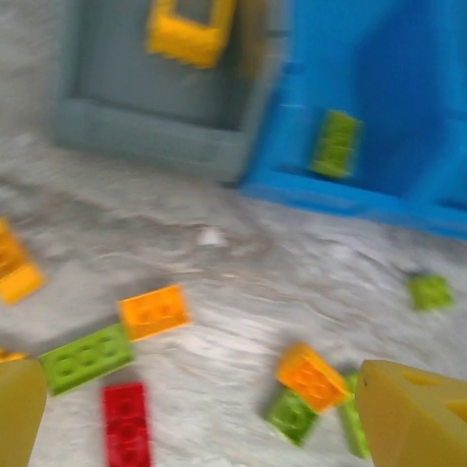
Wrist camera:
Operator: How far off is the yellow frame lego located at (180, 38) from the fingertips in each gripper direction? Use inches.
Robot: 0.7 inches left, 3.3 inches up, 12.8 inches forward
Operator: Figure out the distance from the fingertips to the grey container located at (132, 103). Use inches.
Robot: 12.0 inches
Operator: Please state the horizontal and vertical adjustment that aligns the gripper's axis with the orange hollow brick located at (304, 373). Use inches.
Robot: 3.3 inches right, 6.3 inches down
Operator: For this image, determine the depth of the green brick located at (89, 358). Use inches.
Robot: 11.2 inches
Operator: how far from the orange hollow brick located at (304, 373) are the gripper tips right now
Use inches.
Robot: 9.6 inches
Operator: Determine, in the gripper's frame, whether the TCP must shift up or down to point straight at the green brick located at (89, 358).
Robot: down
